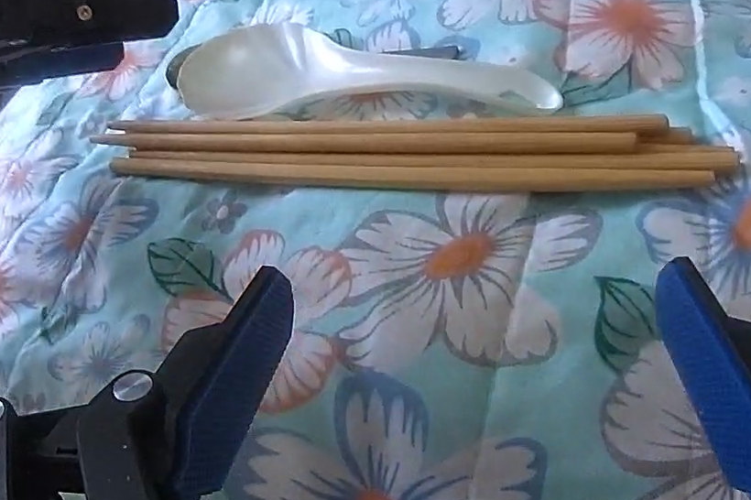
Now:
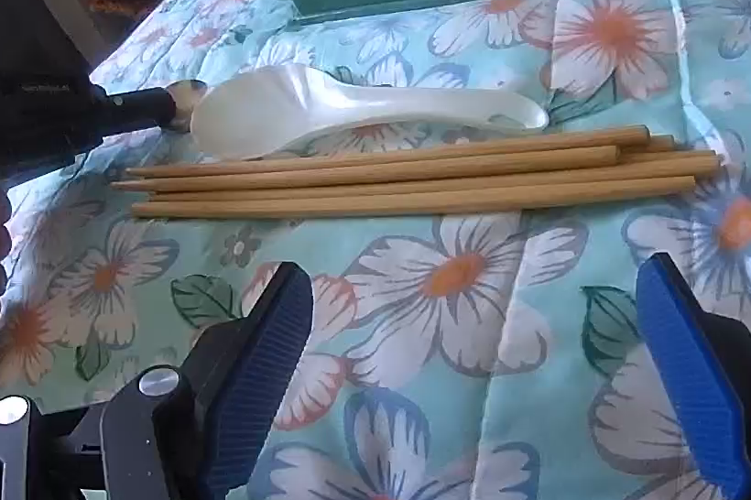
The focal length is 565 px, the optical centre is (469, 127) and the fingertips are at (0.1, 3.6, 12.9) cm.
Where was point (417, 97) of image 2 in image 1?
[422, 67]
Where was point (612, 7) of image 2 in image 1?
out of view
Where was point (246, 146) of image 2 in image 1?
[235, 105]
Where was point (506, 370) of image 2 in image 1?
[513, 360]
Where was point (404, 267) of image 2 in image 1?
[405, 245]
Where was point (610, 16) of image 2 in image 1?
[628, 2]
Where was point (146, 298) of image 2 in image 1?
[120, 260]
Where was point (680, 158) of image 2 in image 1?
[698, 152]
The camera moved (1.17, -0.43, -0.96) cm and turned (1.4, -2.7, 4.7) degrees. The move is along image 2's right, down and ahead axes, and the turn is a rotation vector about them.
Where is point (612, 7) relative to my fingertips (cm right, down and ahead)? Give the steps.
Same point in image 1: out of view, so can't triangulate
Depth by eye ≈ 22.5 cm
Right of the camera ≈ 5.9 cm
Down from the camera ≈ -5.0 cm
From the fingertips = (right, down, depth) - fingertips = (5.9, -5.0, 22.5) - (0.1, 3.6, 12.9) = (5.8, -8.6, 9.6) cm
Between the fingers? no
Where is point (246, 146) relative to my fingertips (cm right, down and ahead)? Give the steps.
Same point in image 1: (235, 105)
Lens distortion: small
Without the rotation = (235, 105) rotated by (-1.4, 2.7, -4.7) degrees = (265, 137)
Shift in x = 265 - 246 = 19 px
Pixels from centre = 265 - 469 = -204 px
Depth = (focal length · move right - pixels from centre · move ahead) / shift = (565 · 1.17 - (-204) · (-0.96)) / 19 = (661.05 - 195.84) / 19 = 465.21 / 19 = 24.5 cm
Right of the camera ≈ -10.2 cm
Down from the camera ≈ 0.9 cm
From the fingertips = (right, down, depth) - fingertips = (-10.2, 0.9, 24.5) - (0.1, 3.6, 12.9) = (-10.3, -2.7, 11.6) cm
Between the fingers? no
